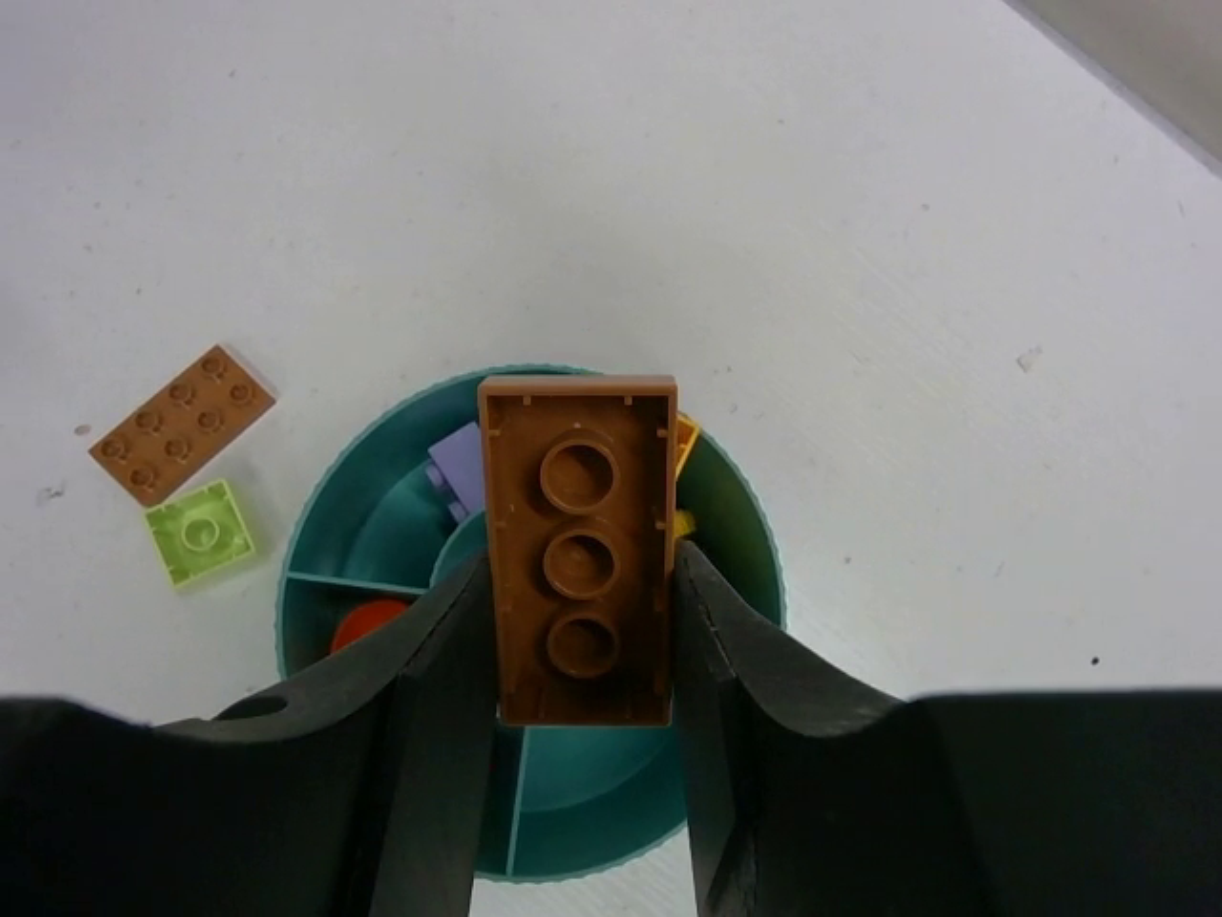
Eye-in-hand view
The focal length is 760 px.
In camera coordinates, the brown lego at 579,447 has a depth of 127mm.
The real width of the brown lego at 579,447 is roughly 31mm.
The straight-line distance between the brown lego at 579,447 and the purple brick at 455,457 is 141mm.
